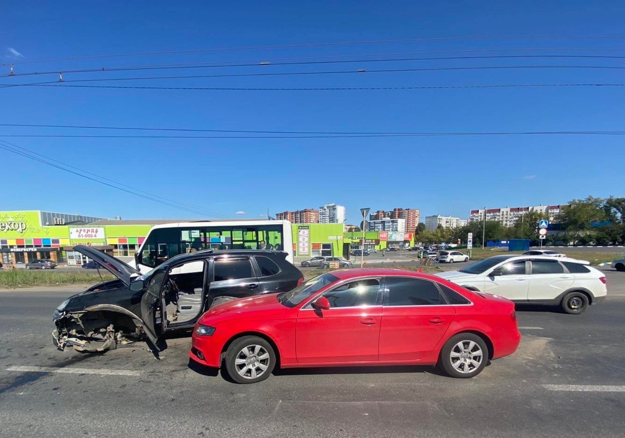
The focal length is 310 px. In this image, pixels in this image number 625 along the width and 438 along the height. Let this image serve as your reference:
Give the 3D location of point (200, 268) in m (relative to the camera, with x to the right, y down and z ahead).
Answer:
(-2.73, 1.21, 7.48)

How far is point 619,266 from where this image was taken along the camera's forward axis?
66.6ft

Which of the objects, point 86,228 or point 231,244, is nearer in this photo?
point 231,244

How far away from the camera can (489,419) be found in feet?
10.0

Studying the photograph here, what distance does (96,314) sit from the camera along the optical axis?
4.91m

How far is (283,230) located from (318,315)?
336 inches

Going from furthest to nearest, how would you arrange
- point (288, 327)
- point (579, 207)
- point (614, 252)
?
point (579, 207) → point (614, 252) → point (288, 327)

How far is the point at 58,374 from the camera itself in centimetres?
420

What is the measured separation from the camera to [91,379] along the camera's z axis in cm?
403

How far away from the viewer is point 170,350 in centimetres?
506

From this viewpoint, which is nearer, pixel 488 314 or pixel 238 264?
pixel 488 314

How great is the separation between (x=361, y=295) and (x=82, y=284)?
15.1m

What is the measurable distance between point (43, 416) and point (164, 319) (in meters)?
1.88

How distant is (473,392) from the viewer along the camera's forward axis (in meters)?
3.62

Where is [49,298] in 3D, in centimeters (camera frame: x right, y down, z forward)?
(-892, 269, 1038)

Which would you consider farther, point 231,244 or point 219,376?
point 231,244

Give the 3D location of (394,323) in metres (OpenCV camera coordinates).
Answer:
(1.03, 1.32, 3.84)

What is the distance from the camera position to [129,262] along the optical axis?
3656 cm

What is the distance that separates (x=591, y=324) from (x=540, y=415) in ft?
16.8

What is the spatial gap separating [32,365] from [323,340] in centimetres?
441

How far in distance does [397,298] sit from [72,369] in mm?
4679

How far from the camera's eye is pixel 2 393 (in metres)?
3.65

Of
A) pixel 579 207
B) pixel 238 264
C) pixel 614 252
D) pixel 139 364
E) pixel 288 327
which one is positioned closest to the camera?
pixel 288 327
